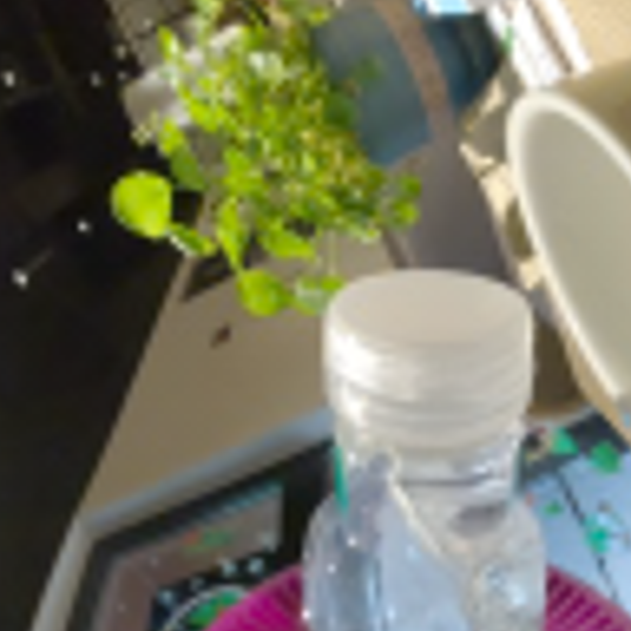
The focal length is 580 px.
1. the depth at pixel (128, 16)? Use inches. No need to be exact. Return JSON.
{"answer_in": 214}
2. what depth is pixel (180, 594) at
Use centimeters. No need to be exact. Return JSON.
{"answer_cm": 156}
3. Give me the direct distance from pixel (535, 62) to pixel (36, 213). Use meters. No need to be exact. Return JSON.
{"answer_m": 4.33}
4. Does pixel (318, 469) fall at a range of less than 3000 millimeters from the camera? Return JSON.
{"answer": true}
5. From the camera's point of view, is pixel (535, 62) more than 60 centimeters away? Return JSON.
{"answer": false}
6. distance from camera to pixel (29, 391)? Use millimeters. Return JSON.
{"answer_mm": 2980}
